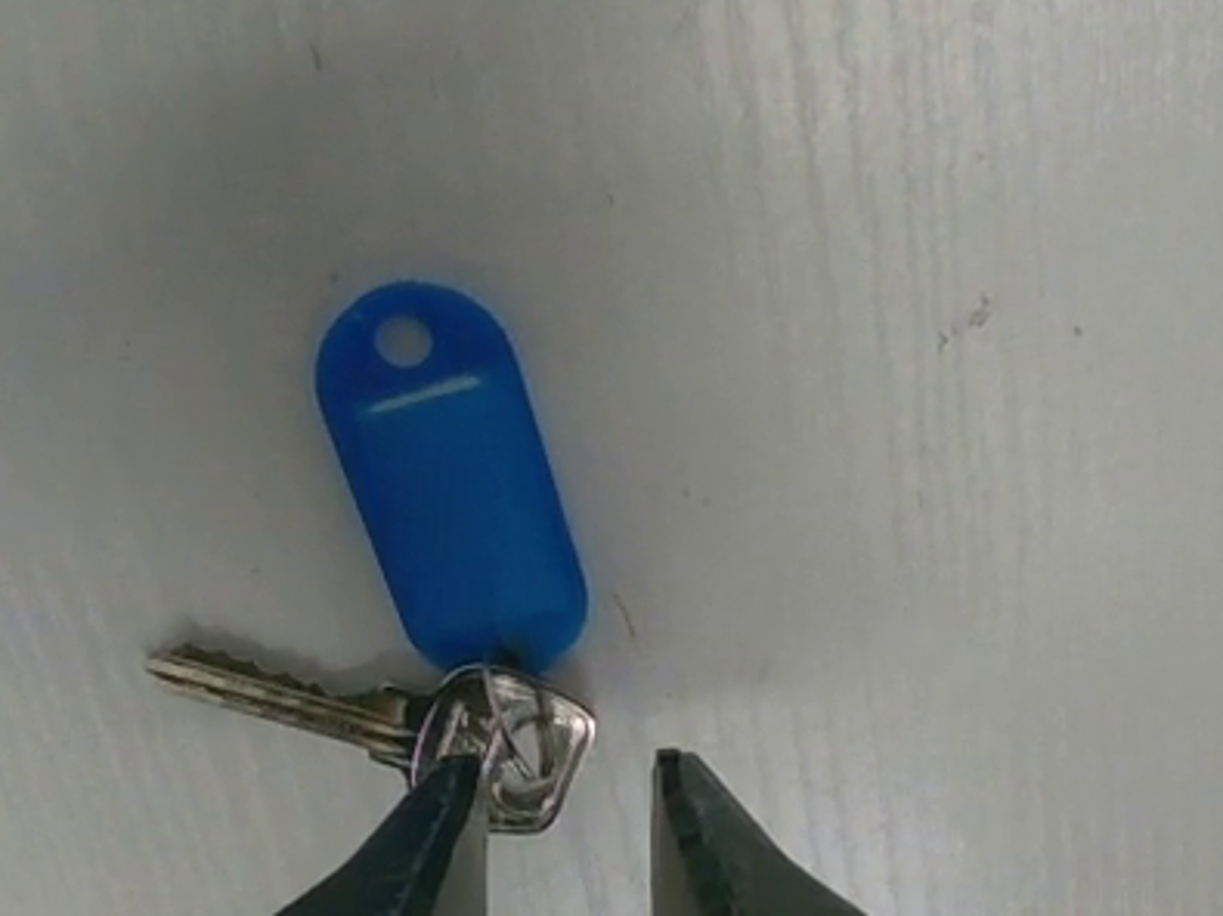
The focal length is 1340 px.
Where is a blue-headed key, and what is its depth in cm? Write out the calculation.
Location: (416, 375)
Endpoints: (385, 286), (512, 664)
Span in the image = sqrt((512 - 385)^2 + (664 - 286)^2) = 399 px
Physical span ≈ 4.6 cm
Depth = focal length * physical span / span in the image = 1340 * 4.6 / 399 = 15.4 cm
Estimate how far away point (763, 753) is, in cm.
16.9
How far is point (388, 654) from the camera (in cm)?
16.1
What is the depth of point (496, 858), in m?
0.18
